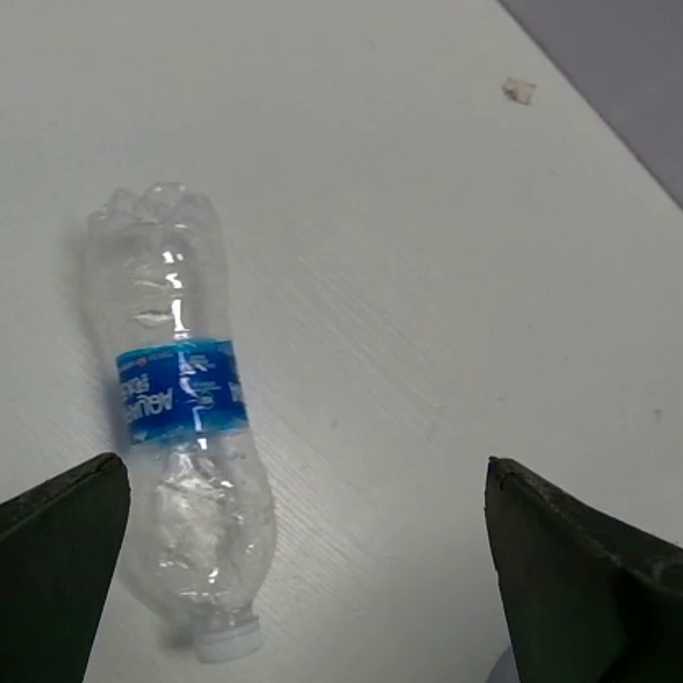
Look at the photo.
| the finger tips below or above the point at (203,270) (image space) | below |
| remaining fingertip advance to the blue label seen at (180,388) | 101 mm |
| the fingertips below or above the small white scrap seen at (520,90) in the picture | below |
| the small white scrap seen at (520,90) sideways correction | right: 149 mm |
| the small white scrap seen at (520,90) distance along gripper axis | 408 mm |
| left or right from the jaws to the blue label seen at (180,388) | left |
